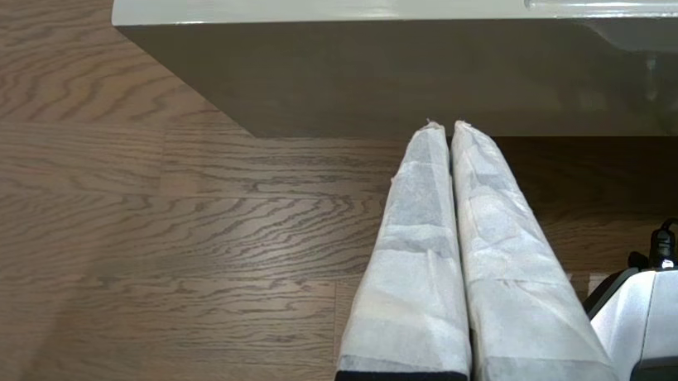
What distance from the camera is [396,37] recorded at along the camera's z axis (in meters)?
0.287

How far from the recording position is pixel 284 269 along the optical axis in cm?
86.6

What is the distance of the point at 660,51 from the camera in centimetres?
28.2

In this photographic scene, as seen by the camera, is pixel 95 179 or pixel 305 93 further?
pixel 95 179

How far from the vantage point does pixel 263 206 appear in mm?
892

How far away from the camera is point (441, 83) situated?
341 mm

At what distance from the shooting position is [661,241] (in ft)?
1.920

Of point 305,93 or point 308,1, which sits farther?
point 305,93

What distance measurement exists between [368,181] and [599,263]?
380mm

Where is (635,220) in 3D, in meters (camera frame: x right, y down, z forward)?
(0.459, 0.047, 0.789)

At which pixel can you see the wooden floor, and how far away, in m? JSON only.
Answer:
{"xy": [36, 196], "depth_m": 0.959}

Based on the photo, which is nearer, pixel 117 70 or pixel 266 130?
pixel 266 130

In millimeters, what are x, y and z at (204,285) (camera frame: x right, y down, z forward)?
(-207, 148, 882)

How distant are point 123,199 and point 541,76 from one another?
30.60 inches

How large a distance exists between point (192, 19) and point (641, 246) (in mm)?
753

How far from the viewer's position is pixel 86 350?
0.898m

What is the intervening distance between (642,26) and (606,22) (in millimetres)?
20

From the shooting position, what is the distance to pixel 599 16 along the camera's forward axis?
25.4 cm
